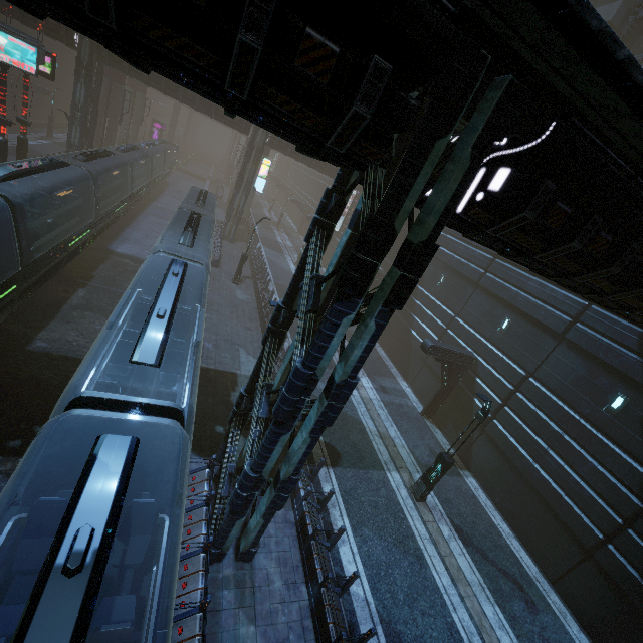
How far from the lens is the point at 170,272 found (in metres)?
10.4

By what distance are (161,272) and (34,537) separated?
9.66m

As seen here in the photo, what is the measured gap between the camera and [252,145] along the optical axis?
29844mm

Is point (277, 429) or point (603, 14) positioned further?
point (603, 14)

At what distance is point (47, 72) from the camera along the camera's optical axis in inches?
771

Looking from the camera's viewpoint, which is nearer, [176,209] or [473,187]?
[473,187]

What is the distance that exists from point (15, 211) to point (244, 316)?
11945mm

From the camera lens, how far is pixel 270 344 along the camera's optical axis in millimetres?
8422

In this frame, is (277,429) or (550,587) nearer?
(277,429)

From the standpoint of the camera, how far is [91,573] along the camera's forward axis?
351cm

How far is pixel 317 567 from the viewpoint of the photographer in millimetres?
8992

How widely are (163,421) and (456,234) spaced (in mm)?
21841

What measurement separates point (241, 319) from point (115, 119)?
98.8ft

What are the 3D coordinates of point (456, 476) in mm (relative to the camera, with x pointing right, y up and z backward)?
(6863, -7883, -16328)

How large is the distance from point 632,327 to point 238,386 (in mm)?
16510

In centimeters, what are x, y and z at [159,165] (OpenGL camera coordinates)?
(-1986, 1912, -3934)

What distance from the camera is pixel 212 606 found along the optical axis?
789cm

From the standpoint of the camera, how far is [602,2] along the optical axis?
27.8 metres

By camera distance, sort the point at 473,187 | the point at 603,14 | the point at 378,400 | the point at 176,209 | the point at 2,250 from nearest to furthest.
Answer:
the point at 473,187 → the point at 2,250 → the point at 378,400 → the point at 603,14 → the point at 176,209

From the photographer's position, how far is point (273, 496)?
307 inches

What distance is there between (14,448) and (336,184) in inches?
489

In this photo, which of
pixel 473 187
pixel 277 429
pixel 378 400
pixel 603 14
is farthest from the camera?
pixel 603 14

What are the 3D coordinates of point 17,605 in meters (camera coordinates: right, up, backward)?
(-3.92, -3.66, -4.15)
